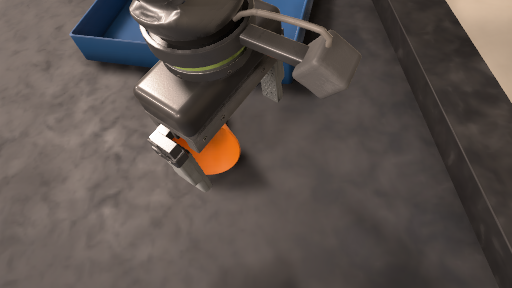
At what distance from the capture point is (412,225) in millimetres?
410

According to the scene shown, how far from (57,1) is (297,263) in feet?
2.53

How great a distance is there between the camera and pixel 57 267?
0.42 m

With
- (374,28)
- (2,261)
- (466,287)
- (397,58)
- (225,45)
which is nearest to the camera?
(225,45)

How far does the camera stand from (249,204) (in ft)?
1.46

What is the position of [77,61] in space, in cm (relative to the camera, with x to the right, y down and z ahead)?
(-34.1, -15.8, 63.4)

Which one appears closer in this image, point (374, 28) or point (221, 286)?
point (221, 286)

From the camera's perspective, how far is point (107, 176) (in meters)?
0.49

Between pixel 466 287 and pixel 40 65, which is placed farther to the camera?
pixel 40 65

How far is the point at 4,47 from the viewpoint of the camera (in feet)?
2.23

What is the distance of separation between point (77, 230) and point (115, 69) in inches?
11.95

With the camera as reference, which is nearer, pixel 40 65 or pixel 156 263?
pixel 156 263

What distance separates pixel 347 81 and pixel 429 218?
32.4cm

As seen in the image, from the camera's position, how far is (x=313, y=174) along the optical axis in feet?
1.51

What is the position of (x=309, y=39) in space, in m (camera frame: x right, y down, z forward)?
(0.098, -0.191, 0.607)

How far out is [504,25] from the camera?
5.752 ft

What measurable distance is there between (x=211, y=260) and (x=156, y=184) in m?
0.14

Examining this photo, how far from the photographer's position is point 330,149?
0.48 meters

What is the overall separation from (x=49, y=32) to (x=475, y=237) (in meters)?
0.83

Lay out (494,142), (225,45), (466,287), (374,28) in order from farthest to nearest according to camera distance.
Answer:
1. (374,28)
2. (494,142)
3. (466,287)
4. (225,45)

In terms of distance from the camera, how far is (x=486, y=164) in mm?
390

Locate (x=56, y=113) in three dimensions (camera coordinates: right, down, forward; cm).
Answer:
(-34.1, -5.2, 56.6)

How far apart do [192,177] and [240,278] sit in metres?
0.18
